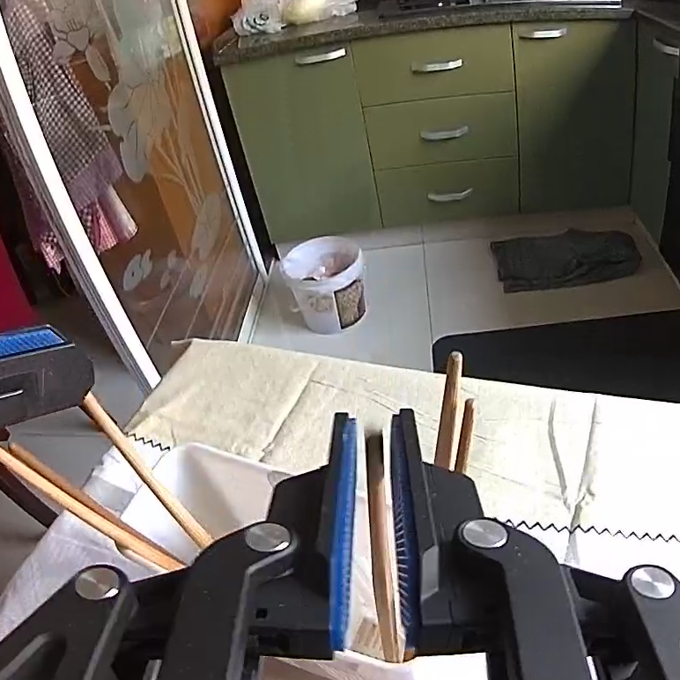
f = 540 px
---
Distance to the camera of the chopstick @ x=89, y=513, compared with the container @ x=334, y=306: closer.
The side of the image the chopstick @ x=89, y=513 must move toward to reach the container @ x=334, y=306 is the right.
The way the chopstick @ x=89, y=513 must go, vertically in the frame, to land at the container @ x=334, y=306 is up.
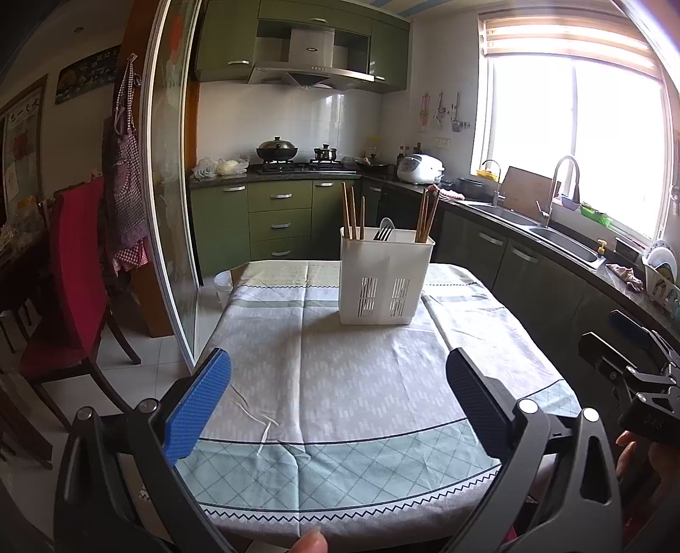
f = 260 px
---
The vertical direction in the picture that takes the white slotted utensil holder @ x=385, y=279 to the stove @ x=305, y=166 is up.
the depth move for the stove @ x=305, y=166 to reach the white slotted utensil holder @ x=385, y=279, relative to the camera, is closer
